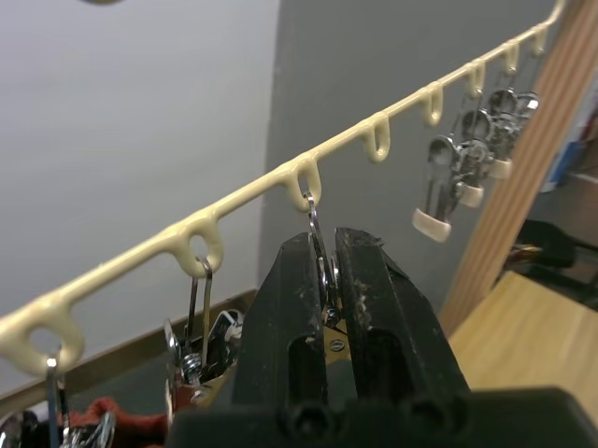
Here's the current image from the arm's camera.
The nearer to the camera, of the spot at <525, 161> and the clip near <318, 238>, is the clip near <318, 238>.
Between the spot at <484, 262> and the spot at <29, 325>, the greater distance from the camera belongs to the spot at <484, 262>.
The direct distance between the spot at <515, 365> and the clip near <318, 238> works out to forty centimetres.
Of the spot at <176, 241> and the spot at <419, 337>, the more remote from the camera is the spot at <176, 241>.
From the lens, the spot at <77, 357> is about nine centimetres away.
